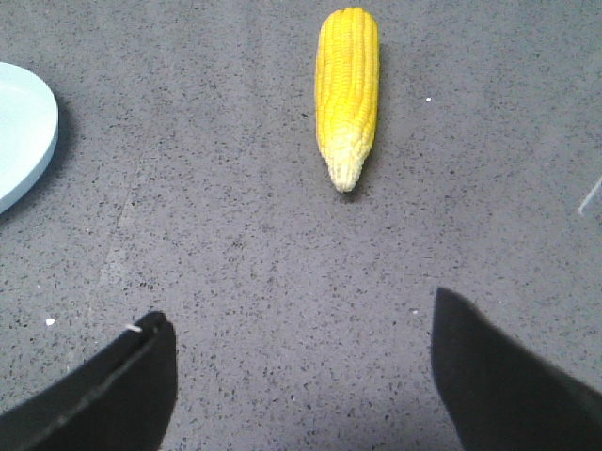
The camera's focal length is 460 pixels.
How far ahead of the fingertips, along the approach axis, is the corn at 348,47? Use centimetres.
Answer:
28.7 centimetres
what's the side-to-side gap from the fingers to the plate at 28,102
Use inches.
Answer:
left 8.7 inches
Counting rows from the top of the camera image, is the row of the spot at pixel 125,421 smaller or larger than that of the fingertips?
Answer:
larger
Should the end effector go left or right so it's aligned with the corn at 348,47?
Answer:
right
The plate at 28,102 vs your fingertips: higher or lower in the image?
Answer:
higher
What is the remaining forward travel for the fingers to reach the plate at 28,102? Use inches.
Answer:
11.1 inches
